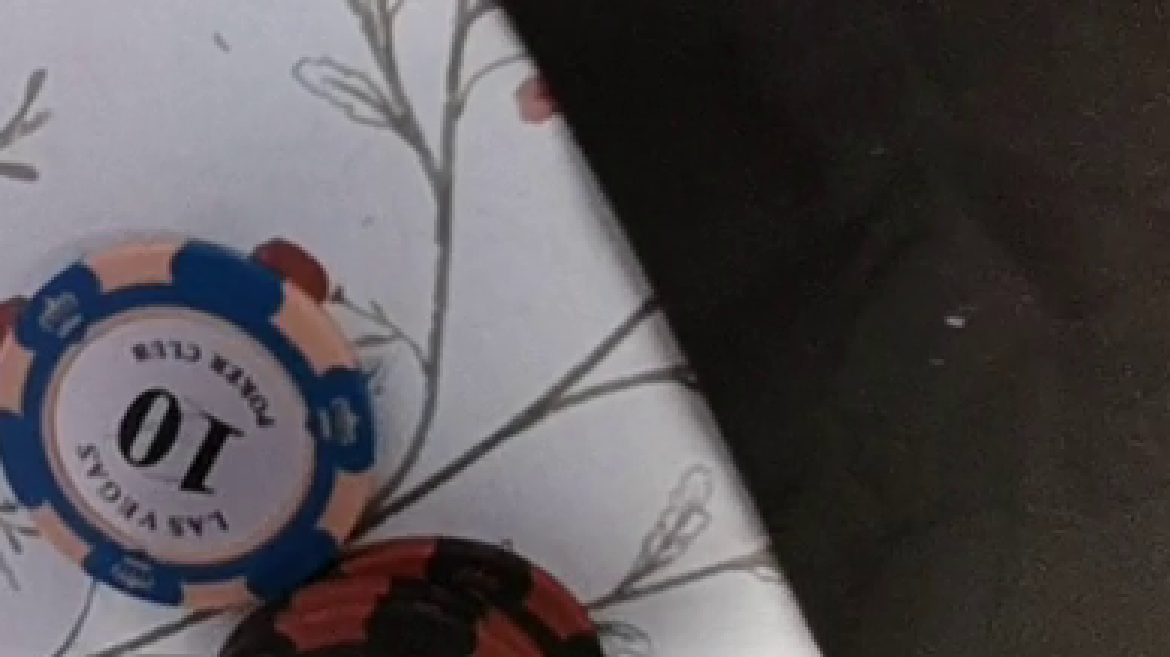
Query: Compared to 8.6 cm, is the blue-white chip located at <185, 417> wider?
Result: No.
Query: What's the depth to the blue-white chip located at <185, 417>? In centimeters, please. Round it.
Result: Roughly 10 cm from the viewpoint.
